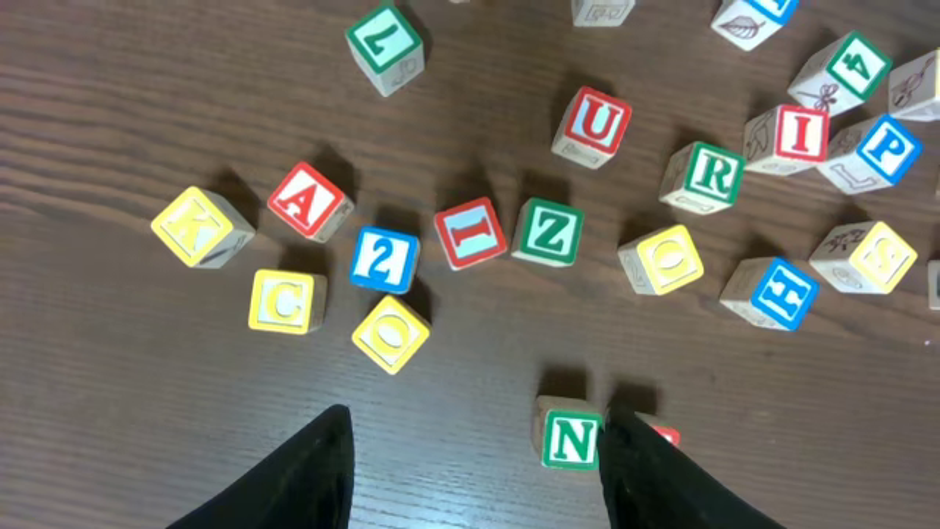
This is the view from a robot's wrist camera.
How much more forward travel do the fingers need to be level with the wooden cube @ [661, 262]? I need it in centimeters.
15.6 cm in the pointing direction.
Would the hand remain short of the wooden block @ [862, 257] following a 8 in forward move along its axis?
no
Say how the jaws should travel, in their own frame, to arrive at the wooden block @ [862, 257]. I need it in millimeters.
Shift 214 mm right, 38 mm down and 164 mm forward.
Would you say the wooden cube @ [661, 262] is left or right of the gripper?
I'd say right.
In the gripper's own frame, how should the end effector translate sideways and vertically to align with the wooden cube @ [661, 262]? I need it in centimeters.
To center the wooden cube @ [661, 262] on the tool axis, the gripper moves 10.0 cm right and 3.7 cm down.
